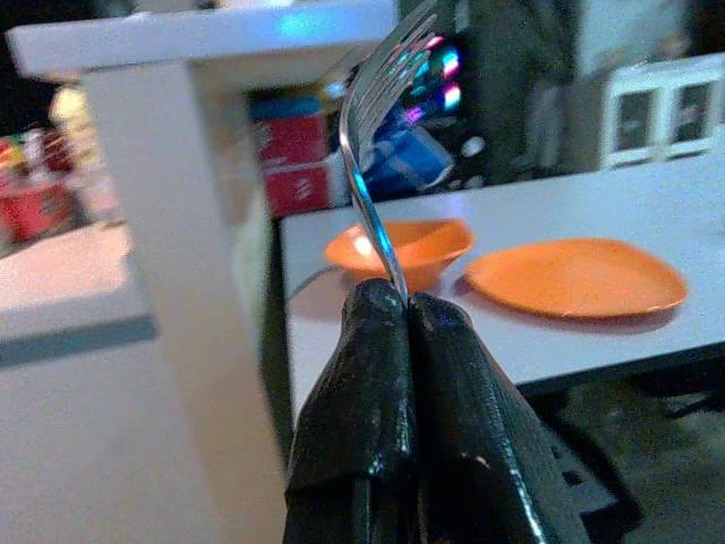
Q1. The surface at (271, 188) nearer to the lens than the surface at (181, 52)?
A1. No.

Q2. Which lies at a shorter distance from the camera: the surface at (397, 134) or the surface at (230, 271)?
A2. The surface at (230, 271).

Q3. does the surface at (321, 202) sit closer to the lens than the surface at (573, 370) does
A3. No.

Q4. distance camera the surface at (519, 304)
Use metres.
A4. Roughly 0.468 meters.

